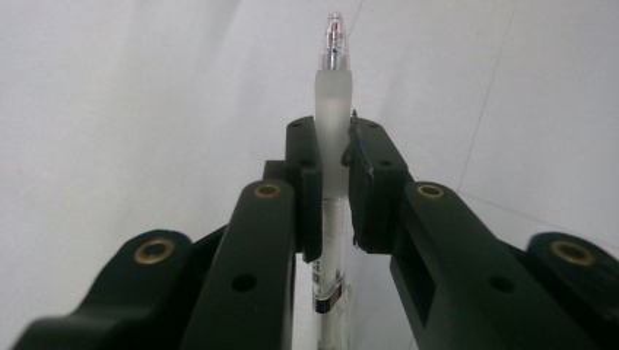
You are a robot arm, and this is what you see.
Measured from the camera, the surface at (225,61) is 21 cm away.
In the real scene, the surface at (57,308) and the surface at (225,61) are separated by 18 cm, point to point.
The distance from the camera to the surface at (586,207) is 18 cm.
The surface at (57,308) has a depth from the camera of 19 cm.
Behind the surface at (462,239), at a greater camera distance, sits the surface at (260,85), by 14 cm.
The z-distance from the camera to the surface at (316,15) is 21 cm.
